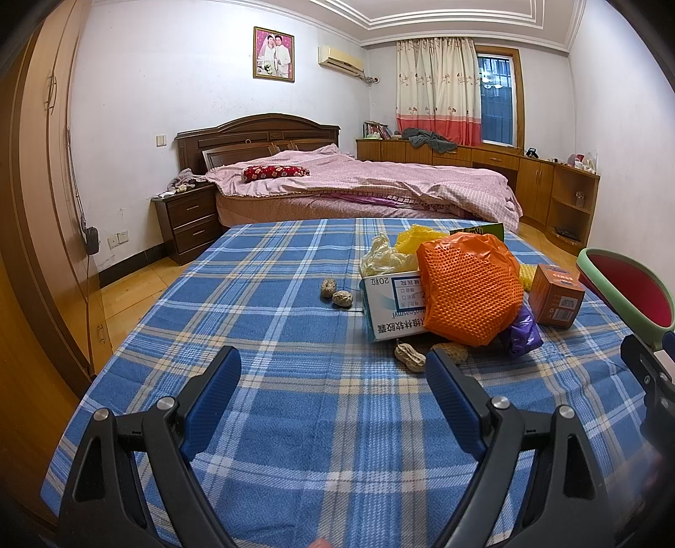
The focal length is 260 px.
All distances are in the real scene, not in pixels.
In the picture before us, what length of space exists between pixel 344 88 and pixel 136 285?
339.0 cm

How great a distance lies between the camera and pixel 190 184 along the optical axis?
5.155 feet

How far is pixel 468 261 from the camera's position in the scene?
182 mm

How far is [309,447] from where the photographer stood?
119 millimetres

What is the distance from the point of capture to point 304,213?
1241 millimetres

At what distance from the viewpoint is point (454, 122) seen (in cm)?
270.2

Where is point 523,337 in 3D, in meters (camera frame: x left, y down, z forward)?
(-0.134, 0.041, 0.144)

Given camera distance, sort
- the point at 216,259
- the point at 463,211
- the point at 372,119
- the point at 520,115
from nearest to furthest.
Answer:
the point at 216,259
the point at 463,211
the point at 520,115
the point at 372,119

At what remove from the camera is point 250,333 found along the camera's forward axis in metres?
0.21

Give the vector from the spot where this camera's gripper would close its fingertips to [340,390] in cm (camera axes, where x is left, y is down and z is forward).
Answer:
(-0.4, 3.6, 2.5)

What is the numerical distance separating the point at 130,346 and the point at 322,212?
3.500ft

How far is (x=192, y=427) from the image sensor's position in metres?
0.06

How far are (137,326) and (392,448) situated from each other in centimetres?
25.9

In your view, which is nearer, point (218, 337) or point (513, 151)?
point (218, 337)

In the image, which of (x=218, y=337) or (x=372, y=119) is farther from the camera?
(x=372, y=119)

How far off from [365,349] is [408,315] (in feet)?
0.14

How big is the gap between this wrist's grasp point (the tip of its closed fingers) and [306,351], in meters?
0.07

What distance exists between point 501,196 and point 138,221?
239.1 centimetres

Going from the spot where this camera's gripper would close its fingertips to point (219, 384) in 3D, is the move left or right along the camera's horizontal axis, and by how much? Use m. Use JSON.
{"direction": "left", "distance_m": 0.043}

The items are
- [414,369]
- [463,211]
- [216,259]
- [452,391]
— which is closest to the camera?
[452,391]

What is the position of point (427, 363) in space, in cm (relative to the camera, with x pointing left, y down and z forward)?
(-4.1, 3.8, 10.5)

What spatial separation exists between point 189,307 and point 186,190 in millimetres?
1693

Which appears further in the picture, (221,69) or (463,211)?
(221,69)

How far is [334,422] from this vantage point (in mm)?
133

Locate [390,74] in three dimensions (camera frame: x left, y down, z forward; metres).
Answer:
(-0.841, -3.071, 2.938)

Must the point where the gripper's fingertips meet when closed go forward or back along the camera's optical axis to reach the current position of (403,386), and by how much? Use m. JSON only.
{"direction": "forward", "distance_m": 0.023}

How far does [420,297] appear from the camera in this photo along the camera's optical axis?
19.0cm
